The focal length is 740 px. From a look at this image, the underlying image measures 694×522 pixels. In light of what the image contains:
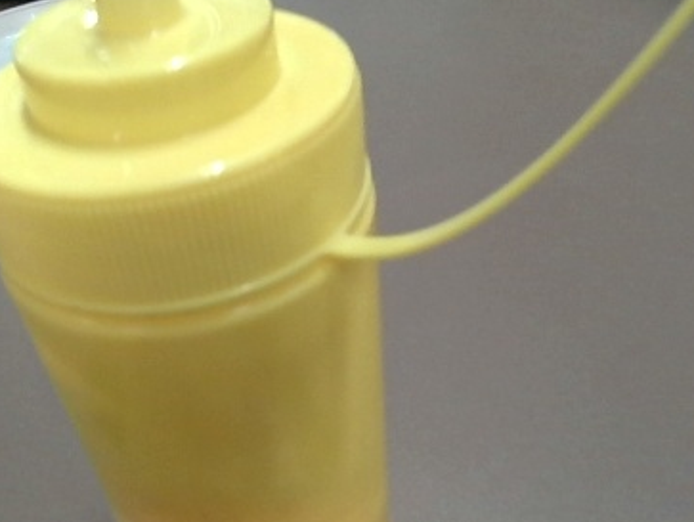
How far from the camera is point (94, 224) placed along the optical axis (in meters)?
0.087

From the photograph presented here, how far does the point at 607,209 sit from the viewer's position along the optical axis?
34.9 cm

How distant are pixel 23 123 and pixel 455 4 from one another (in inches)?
19.82

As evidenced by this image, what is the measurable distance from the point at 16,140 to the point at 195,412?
0.152 feet

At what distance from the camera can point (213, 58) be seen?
9.2 cm

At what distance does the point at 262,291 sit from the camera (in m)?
0.098

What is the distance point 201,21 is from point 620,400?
8.43 inches

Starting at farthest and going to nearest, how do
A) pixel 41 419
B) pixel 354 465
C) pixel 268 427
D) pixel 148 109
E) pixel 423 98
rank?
pixel 423 98 → pixel 41 419 → pixel 354 465 → pixel 268 427 → pixel 148 109

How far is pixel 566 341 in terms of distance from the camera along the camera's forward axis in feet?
0.937

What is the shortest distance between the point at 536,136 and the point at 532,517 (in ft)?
0.749

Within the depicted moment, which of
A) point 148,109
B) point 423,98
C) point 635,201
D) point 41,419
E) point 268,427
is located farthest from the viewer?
point 423,98

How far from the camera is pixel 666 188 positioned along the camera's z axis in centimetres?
35.8

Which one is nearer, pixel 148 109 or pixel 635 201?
pixel 148 109

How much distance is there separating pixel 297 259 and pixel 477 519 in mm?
159

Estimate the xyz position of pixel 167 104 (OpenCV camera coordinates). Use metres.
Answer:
(-0.022, -0.019, 0.091)

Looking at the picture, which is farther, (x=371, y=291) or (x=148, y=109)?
(x=371, y=291)

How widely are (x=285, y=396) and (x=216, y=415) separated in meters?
0.011

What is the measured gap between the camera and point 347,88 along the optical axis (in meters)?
0.103

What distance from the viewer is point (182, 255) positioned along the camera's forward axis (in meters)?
0.091

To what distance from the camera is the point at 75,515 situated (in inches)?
9.27

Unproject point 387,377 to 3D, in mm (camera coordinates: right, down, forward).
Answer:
(14, 43, 276)

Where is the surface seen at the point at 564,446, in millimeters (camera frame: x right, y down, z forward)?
(71, 61, 249)

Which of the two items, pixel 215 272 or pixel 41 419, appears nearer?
pixel 215 272
